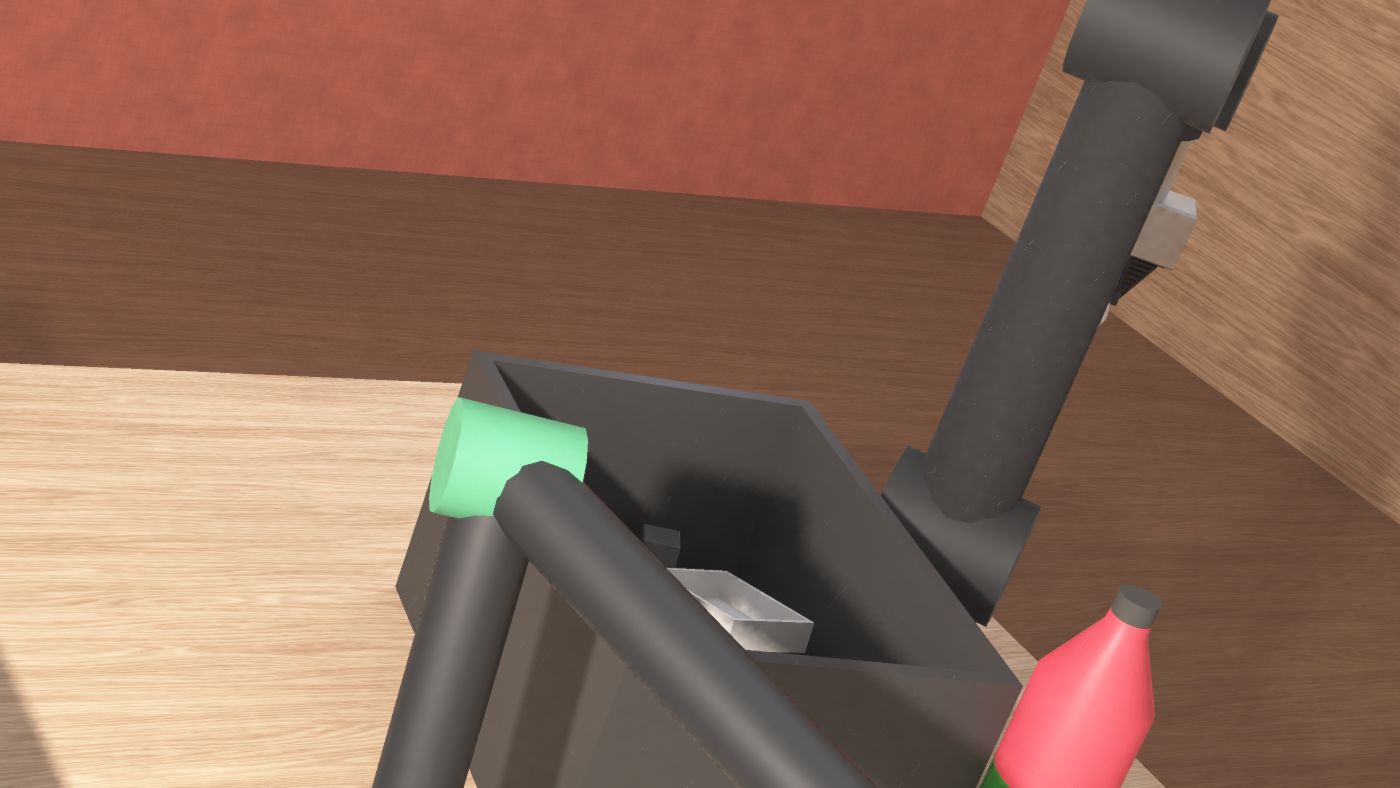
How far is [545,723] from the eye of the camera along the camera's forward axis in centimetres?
158.9

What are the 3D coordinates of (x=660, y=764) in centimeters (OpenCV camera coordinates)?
(-2.6, 24.4, 153.9)

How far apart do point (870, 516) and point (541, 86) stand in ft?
9.380

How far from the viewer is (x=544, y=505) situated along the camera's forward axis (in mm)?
1308

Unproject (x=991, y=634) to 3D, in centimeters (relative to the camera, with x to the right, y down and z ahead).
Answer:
(27.0, 22.3, 217.1)

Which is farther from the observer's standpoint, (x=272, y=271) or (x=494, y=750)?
(x=272, y=271)

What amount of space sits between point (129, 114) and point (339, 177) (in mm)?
423

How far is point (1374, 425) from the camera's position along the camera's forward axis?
15.146 ft

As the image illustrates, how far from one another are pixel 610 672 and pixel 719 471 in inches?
17.38

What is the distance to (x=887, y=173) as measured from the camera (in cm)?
520.5

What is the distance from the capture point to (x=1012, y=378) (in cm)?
178.7

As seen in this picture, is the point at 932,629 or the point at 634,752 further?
the point at 932,629

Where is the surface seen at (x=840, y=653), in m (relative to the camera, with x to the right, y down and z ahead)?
(0.109, 0.201, 1.815)

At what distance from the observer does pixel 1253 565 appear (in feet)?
13.590

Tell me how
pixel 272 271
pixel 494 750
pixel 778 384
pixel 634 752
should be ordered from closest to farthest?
pixel 634 752
pixel 494 750
pixel 272 271
pixel 778 384

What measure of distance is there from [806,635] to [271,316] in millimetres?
2070

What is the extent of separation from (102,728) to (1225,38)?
917 mm

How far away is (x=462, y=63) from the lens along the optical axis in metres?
4.410

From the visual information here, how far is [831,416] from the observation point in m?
4.103

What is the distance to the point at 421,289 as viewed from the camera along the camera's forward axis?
3.998 m

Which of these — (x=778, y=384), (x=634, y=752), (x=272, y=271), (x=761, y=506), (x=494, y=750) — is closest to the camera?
(x=634, y=752)

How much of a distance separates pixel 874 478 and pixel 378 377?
860 mm

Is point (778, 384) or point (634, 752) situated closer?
point (634, 752)
